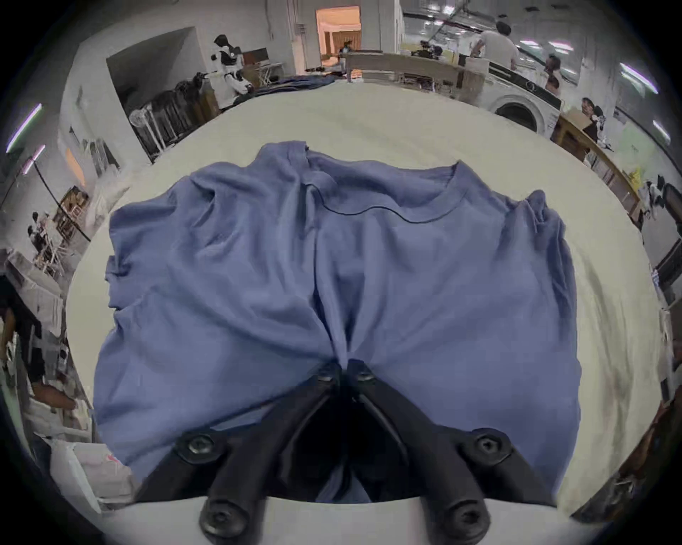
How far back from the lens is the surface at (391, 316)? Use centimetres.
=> 14.6cm
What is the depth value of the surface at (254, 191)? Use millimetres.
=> 185mm
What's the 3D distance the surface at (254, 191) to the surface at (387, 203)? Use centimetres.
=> 13.2cm
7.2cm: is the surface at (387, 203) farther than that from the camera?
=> yes
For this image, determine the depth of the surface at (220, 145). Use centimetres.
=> 25.0cm
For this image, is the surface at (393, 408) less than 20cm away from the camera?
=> yes
